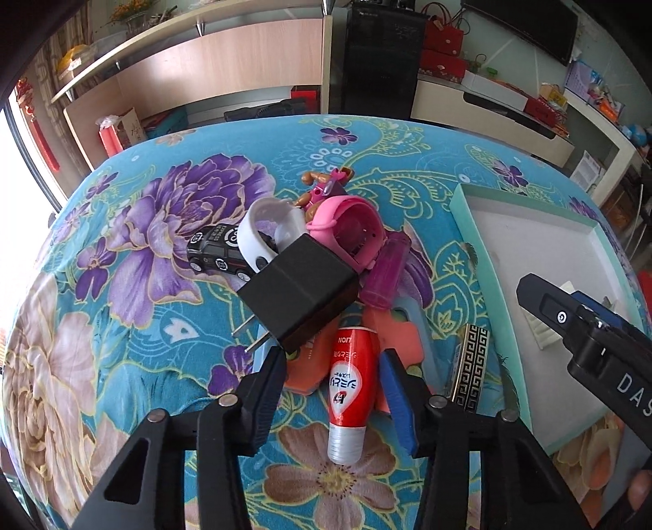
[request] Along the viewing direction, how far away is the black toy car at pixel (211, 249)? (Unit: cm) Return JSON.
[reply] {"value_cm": 15.7}
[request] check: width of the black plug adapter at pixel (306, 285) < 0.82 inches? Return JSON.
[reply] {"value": false}
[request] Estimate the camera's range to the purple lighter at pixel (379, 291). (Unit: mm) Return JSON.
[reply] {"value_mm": 143}
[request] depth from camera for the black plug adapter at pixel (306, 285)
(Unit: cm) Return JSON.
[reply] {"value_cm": 11.9}
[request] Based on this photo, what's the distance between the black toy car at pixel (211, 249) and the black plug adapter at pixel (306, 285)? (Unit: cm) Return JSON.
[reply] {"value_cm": 8.4}
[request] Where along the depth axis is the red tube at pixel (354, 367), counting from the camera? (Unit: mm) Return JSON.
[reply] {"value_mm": 116}
